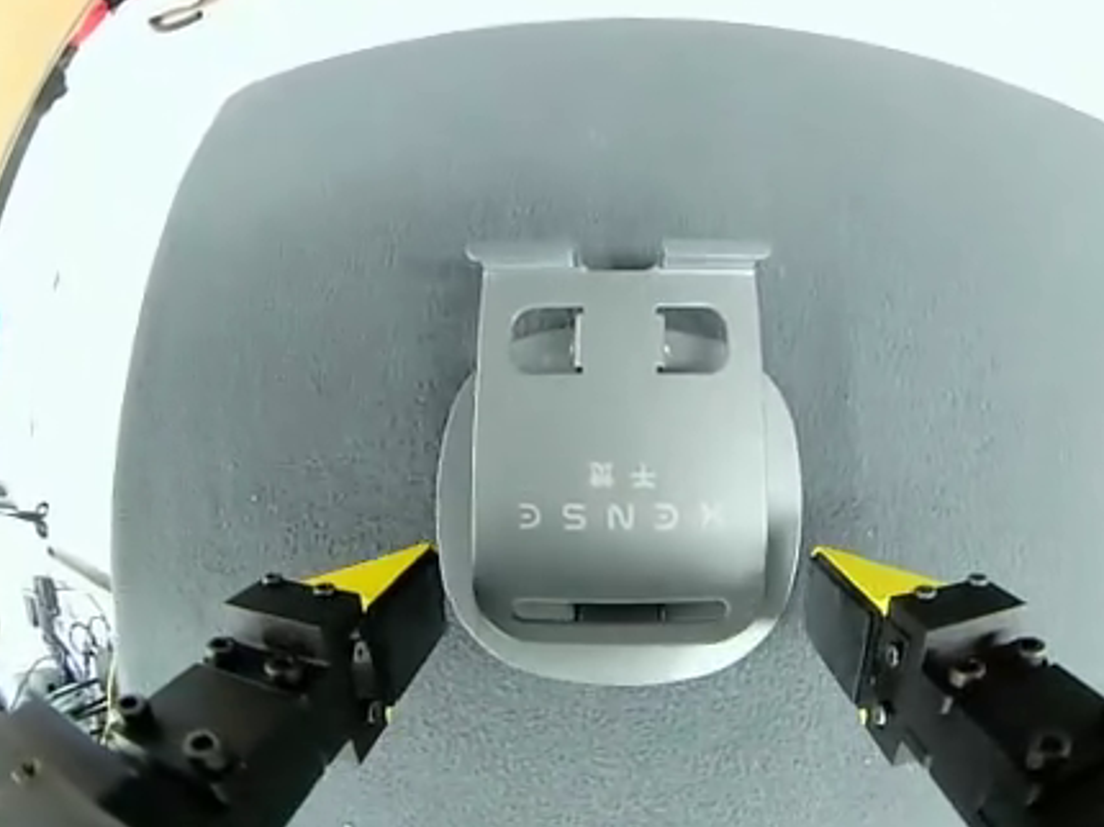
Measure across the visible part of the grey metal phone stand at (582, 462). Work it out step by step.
Physical size ≈ 8.3 cm
Opposite edges: (440, 462), (797, 462)
Apparent size = 797 - 440 = 357 px
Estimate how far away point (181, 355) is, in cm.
12.5
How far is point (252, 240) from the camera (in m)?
0.13
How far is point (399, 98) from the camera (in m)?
0.14
